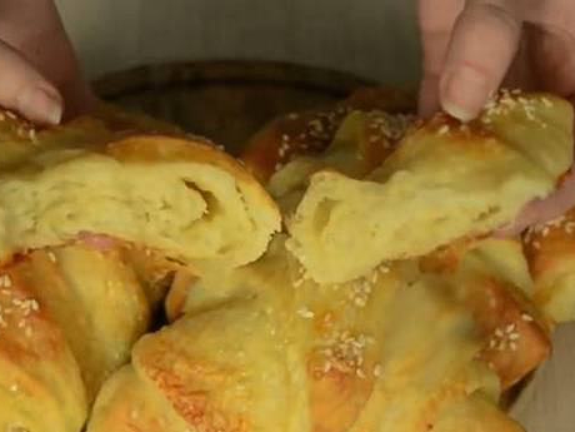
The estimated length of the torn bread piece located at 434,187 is 116 millimetres.
